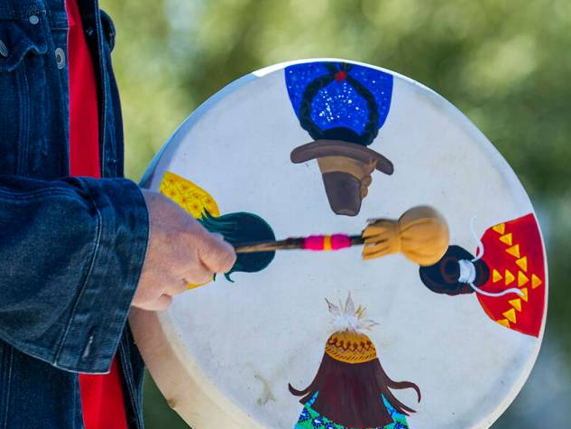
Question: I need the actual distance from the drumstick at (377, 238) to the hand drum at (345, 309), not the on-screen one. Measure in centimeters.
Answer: Best guess: 8cm.

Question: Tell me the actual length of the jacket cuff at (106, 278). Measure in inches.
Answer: It's 6in long.

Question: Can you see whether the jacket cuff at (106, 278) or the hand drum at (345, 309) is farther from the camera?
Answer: The hand drum, it's more distant.

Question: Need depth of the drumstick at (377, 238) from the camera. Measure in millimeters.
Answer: I'd say 1606mm.

